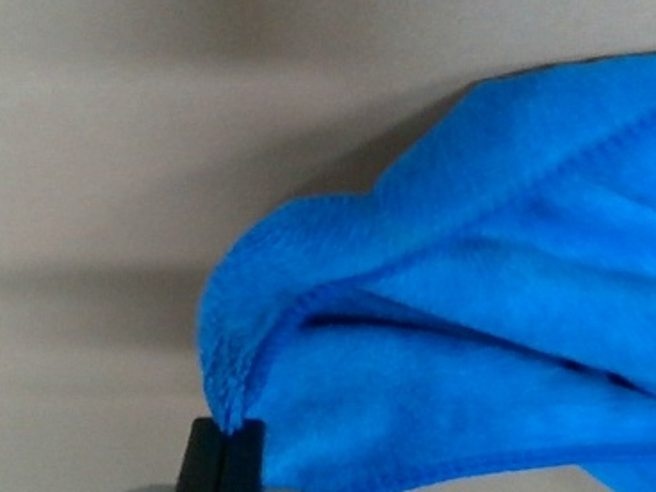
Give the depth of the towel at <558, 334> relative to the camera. 20.0 centimeters
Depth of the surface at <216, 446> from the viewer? 14.5 centimeters
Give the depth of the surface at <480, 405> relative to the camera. 19.8 centimeters
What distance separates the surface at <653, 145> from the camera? 19.6 centimeters
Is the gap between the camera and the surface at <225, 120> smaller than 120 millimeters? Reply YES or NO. NO
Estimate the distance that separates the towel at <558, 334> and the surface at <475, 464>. 4.3 centimeters
